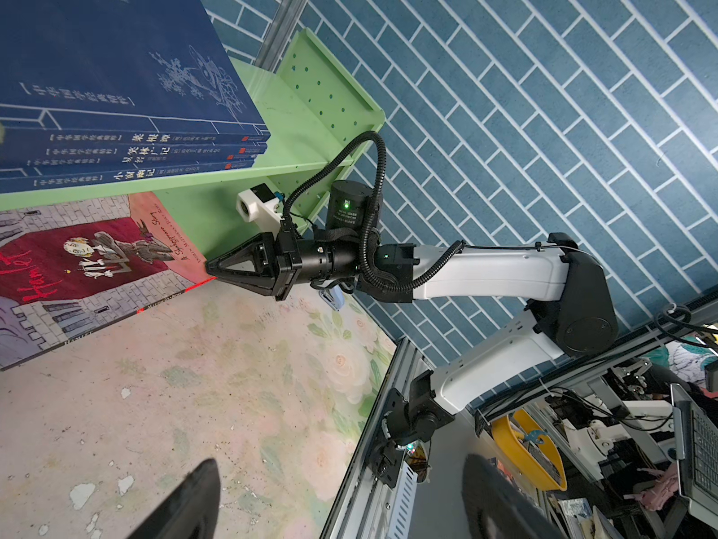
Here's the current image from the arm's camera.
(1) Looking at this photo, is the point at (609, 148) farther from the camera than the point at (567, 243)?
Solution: yes
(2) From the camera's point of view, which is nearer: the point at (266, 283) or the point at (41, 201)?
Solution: The point at (41, 201) is the nearer one.
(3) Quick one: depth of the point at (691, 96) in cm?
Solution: 56.2 centimetres or so.
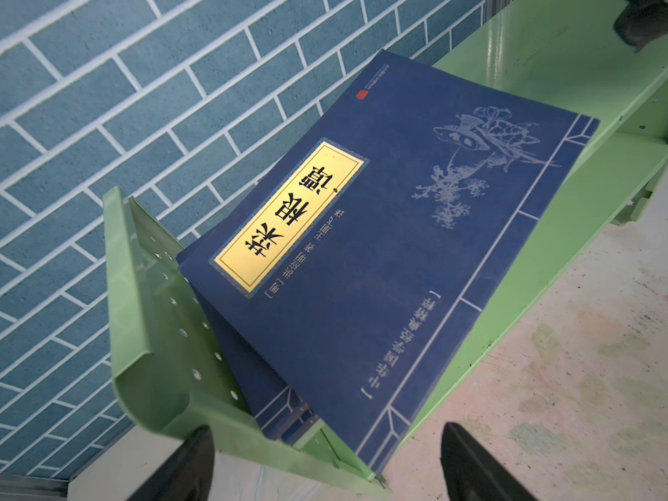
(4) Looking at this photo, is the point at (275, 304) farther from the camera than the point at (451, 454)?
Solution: yes
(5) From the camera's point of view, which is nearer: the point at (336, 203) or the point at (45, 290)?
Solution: The point at (336, 203) is the nearer one.
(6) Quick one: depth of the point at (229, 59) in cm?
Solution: 38.7 centimetres or so.
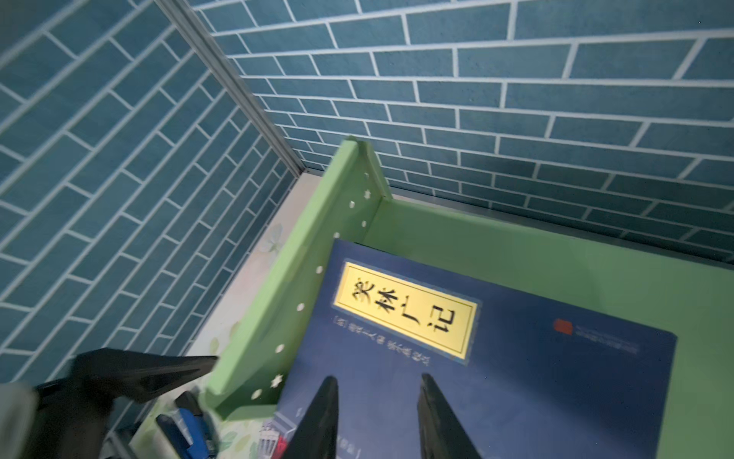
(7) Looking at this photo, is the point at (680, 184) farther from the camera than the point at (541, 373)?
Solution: yes
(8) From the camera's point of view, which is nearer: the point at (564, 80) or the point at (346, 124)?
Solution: The point at (564, 80) is the nearer one.
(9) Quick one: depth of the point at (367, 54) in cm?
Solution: 38.2 centimetres or so.
